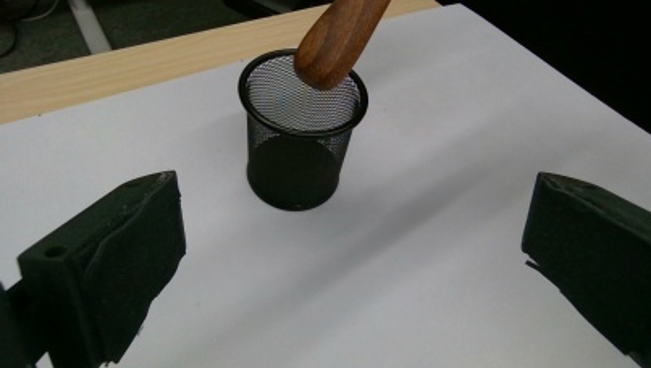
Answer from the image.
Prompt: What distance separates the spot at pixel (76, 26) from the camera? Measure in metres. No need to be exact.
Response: 1.34 m

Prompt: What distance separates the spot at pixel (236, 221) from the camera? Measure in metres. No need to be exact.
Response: 0.29 m

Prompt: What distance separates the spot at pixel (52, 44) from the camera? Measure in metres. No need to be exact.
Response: 1.27 m

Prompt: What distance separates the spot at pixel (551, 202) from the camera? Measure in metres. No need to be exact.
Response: 0.08 m

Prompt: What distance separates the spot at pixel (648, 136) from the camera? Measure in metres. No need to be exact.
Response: 0.44 m

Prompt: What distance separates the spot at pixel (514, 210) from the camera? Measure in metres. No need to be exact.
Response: 0.34 m

